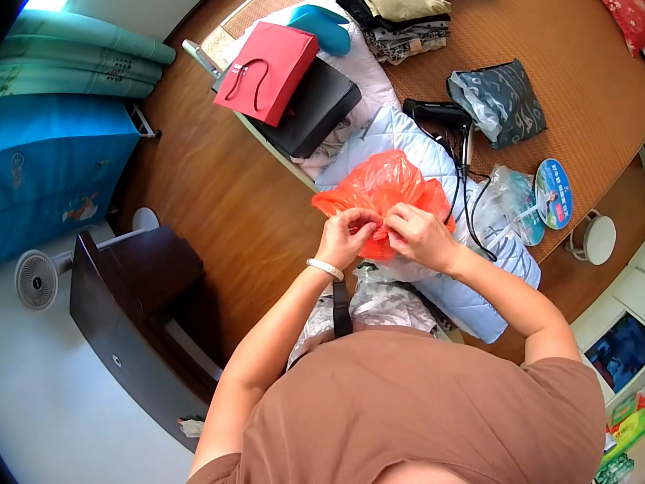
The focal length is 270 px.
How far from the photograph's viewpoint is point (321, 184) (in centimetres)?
68.0

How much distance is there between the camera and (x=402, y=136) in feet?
1.97

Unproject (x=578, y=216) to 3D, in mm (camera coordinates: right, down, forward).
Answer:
(889, -102, 612)

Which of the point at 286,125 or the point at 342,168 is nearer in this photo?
the point at 286,125

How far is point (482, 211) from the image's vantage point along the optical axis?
1.881 feet

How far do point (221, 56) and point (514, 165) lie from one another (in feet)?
3.45

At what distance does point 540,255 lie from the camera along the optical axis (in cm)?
68.8

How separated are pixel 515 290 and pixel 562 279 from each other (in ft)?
3.51

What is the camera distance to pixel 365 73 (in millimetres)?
639

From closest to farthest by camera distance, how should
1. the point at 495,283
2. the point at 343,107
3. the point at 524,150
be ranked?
1. the point at 495,283
2. the point at 343,107
3. the point at 524,150

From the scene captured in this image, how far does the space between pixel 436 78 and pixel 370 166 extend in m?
0.40

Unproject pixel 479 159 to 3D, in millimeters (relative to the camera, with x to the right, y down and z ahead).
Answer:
(463, -253, 676)

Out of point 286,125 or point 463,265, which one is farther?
point 286,125

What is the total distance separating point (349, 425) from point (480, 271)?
286 millimetres

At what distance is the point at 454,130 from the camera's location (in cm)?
65.2

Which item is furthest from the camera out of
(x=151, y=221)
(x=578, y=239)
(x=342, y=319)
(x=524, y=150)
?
(x=151, y=221)

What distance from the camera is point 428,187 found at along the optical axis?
549 millimetres

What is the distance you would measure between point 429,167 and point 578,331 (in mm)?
1442

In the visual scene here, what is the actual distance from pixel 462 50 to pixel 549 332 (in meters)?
0.81

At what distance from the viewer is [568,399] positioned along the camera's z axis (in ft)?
0.43

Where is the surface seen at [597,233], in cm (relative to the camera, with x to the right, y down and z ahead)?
(133.0, -5.7, 78.3)

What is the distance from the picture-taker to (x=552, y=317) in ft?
0.89

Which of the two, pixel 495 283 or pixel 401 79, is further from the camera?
pixel 401 79
